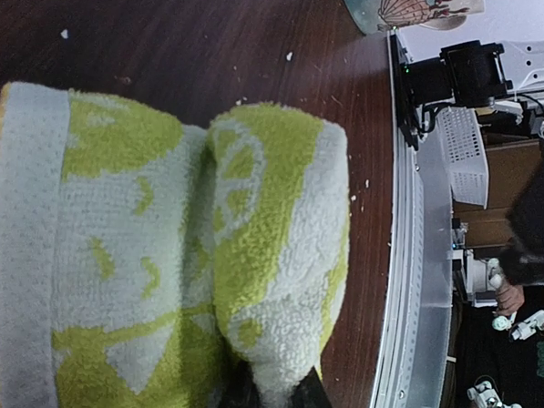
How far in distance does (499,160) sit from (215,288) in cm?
305.3

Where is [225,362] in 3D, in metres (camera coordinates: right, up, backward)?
(-0.013, -0.045, -0.078)

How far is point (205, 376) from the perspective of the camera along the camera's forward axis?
0.241 ft

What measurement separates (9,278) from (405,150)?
1.285 feet

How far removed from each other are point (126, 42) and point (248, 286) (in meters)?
0.087

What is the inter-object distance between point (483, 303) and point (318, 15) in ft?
3.336

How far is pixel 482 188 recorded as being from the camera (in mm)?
688

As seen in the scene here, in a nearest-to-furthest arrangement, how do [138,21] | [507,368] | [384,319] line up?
[138,21] < [384,319] < [507,368]

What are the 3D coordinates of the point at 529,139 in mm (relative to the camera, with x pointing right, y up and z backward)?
(2397, 622, -2121)

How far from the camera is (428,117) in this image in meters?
0.396

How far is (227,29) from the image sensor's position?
12.5cm

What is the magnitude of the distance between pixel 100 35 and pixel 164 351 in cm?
9.5

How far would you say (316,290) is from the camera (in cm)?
8.2

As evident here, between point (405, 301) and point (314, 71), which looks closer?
point (314, 71)

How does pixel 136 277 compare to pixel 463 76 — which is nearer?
pixel 136 277

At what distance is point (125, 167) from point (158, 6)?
0.251 ft

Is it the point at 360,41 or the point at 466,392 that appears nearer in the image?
the point at 360,41

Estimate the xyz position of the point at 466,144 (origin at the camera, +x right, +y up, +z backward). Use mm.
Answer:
(472, 149, -636)

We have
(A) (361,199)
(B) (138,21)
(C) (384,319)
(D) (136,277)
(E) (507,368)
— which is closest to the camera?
(D) (136,277)

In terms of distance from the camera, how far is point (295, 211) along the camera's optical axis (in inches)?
2.99

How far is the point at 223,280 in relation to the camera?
0.248ft

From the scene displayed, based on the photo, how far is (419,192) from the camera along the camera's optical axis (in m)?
0.376

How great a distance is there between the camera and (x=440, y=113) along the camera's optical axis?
70.1cm
